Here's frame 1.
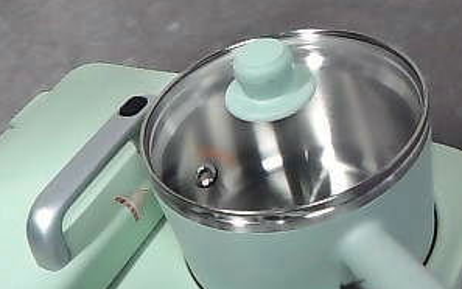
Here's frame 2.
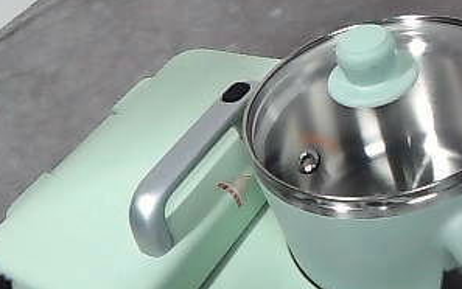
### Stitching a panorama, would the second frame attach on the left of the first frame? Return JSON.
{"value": "yes"}

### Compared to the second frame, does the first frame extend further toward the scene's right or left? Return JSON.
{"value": "right"}

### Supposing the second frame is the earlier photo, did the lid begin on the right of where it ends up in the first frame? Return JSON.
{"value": "yes"}

